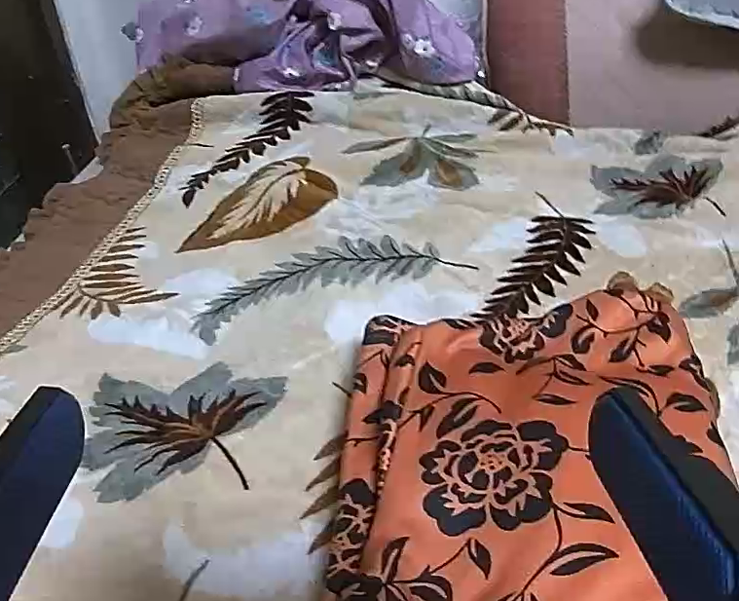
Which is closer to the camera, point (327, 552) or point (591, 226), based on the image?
point (327, 552)

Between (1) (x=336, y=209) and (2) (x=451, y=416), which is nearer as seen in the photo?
(2) (x=451, y=416)

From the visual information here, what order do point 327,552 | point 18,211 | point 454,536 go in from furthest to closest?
1. point 18,211
2. point 327,552
3. point 454,536

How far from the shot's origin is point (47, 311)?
504 mm

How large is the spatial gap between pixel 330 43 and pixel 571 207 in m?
0.354

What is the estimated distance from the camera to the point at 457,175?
0.617 metres

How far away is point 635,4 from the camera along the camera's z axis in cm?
62.7

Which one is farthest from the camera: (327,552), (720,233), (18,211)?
(18,211)

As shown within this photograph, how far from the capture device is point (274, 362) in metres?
0.436

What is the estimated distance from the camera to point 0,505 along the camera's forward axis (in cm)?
7.5

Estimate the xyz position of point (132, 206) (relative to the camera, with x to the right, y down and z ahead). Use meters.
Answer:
(-0.265, -0.102, 0.628)

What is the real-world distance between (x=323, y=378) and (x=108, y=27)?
1.026m

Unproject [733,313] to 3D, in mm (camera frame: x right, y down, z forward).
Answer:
(309, 21, 441)

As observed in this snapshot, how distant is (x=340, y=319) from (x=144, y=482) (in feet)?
0.643

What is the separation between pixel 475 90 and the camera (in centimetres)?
70.3

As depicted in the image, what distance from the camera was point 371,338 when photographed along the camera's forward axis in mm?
404

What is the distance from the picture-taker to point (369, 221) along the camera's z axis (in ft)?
1.852

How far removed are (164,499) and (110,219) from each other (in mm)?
374

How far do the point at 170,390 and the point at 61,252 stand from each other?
0.846ft

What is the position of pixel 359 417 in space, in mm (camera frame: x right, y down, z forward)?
(-5, 72, 362)

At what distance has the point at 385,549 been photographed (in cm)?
28.2

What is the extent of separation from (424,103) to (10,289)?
516 millimetres

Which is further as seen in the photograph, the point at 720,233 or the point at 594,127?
the point at 594,127
